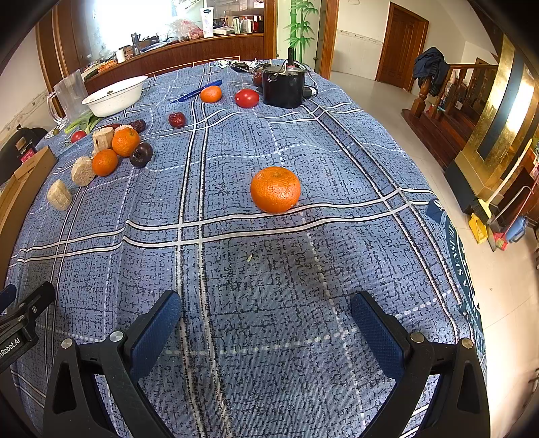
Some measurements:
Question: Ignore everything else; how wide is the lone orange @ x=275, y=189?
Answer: approx. 3.3 cm

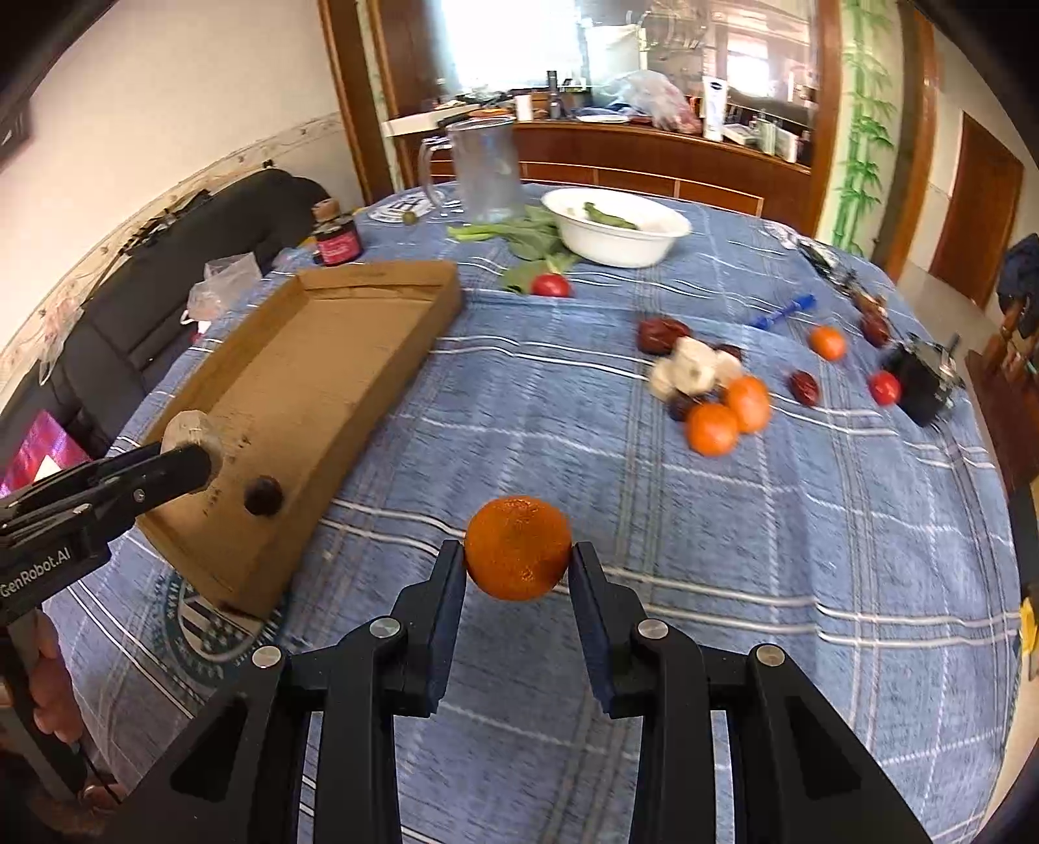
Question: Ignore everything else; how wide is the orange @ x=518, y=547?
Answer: approx. 3.1 cm

